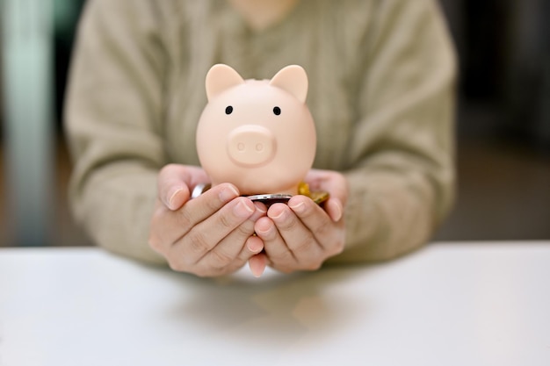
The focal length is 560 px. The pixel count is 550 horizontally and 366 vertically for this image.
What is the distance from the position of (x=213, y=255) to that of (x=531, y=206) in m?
1.04

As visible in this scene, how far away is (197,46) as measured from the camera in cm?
56

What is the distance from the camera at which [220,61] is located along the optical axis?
49 centimetres

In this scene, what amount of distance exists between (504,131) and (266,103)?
3.21ft

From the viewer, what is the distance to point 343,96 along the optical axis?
608mm

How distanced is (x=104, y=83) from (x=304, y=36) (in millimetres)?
223

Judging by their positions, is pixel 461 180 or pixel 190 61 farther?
pixel 461 180

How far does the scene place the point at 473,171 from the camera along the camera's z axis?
1181 millimetres

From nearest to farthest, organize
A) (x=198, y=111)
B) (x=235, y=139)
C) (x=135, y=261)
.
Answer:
1. (x=235, y=139)
2. (x=198, y=111)
3. (x=135, y=261)

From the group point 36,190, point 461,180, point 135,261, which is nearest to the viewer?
point 135,261

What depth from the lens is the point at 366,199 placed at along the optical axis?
1.74 feet

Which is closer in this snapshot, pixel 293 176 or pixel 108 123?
pixel 293 176

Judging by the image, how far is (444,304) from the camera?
1.45 feet

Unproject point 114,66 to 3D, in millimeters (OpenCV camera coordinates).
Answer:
(-176, -128, 610)

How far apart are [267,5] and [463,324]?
35 centimetres

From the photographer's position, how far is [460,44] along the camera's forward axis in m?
1.12

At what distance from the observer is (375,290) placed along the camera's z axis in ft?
1.56

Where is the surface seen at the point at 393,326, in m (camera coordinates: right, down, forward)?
(0.09, 0.10, 0.40)

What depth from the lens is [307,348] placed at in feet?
1.23

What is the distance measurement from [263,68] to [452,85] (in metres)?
0.27

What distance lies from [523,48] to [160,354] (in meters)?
1.17

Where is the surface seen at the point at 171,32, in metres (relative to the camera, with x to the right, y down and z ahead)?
(-0.11, -0.16, 0.59)

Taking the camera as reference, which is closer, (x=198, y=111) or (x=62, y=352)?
(x=62, y=352)
